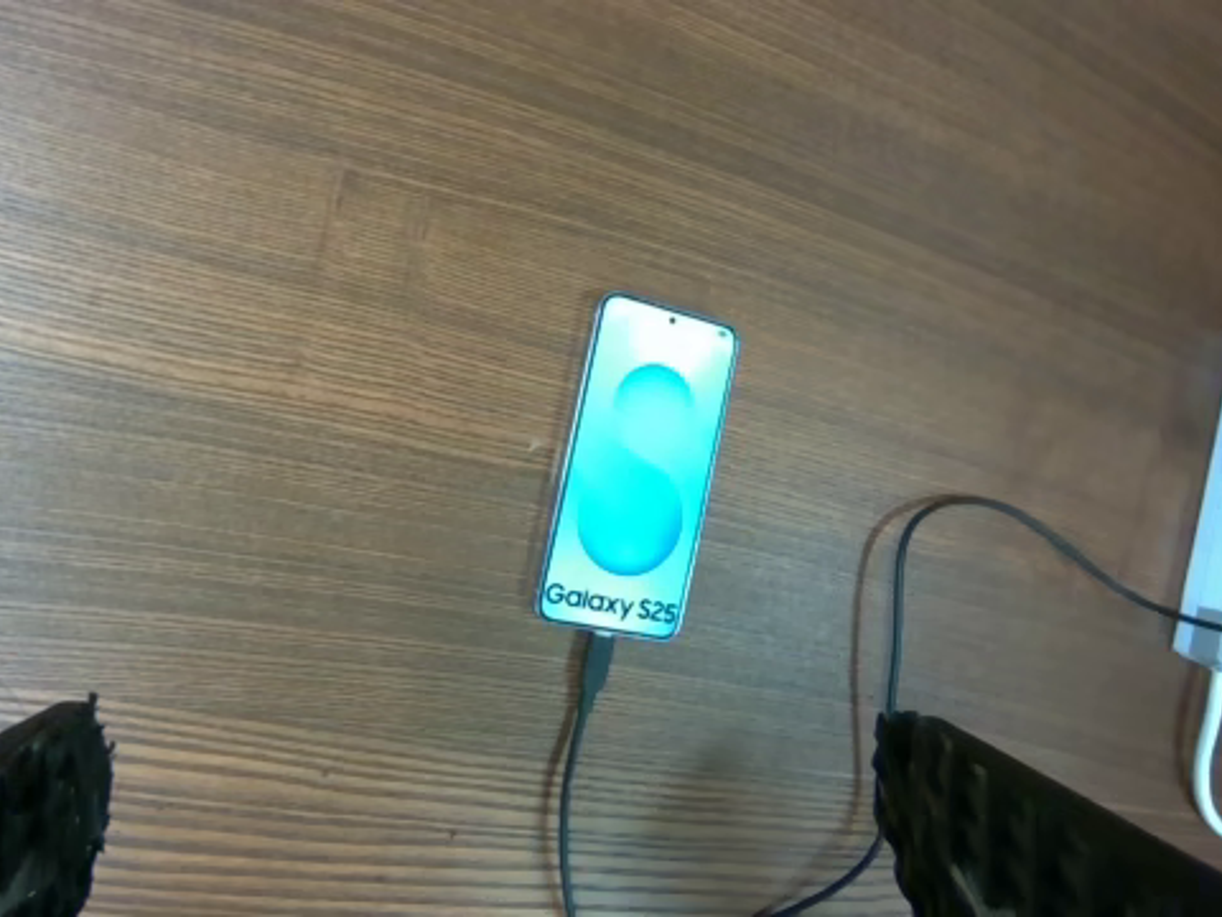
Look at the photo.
(1) Longest visible extent of the phone? No need to be exact.
Solution: approximately 0.14 m
